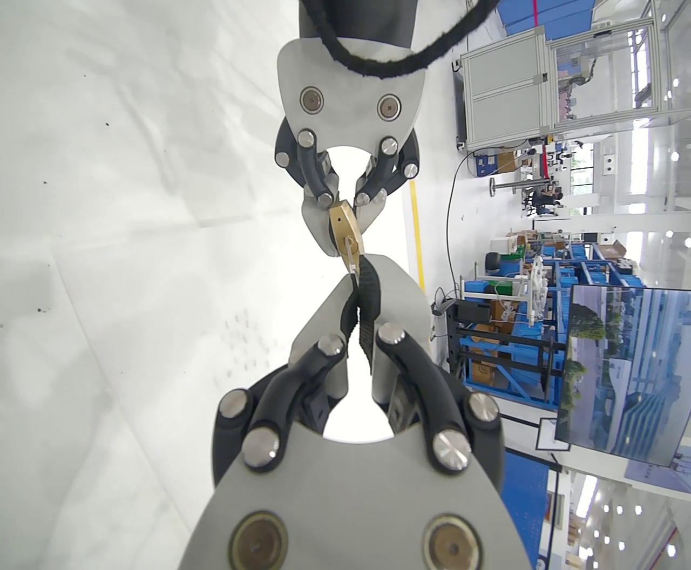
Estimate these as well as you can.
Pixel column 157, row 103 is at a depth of 0.195 meters.
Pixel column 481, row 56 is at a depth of 2.549 meters.
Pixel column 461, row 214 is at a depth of 3.049 meters.
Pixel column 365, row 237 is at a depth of 0.423 meters.
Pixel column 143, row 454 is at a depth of 0.196 meters.
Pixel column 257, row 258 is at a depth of 0.272 meters.
